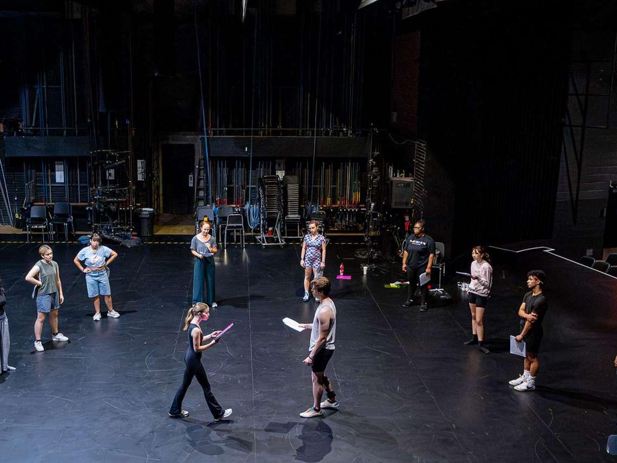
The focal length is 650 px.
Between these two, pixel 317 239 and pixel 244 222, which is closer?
pixel 317 239

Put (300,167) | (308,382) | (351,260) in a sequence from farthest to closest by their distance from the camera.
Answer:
(300,167) → (351,260) → (308,382)

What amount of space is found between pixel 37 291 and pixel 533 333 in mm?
6971

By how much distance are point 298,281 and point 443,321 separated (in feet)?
11.0

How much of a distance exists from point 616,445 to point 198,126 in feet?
48.6

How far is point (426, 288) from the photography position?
12536 millimetres

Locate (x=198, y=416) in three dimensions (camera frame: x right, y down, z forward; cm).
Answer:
(-135, 226, 784)

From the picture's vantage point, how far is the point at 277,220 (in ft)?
55.6

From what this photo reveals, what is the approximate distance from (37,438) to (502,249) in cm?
1118

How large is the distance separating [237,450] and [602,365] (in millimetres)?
5769

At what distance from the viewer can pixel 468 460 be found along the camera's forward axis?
289 inches

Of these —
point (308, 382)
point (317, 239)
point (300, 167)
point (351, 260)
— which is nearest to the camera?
point (308, 382)

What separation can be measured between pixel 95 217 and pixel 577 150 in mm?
11863

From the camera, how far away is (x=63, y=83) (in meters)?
17.7

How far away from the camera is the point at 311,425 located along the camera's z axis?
7809mm

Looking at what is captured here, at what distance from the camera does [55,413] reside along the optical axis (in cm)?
765

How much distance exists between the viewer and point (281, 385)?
347 inches

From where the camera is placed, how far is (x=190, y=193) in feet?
64.9

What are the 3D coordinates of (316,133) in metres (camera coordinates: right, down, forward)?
(0.19, -2.81, 18.97)

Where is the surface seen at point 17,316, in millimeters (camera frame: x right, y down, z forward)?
(-5073, 1492, 10779)

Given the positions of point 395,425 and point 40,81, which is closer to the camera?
point 395,425

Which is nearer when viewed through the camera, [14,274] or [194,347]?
[194,347]

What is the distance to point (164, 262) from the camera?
14707 millimetres
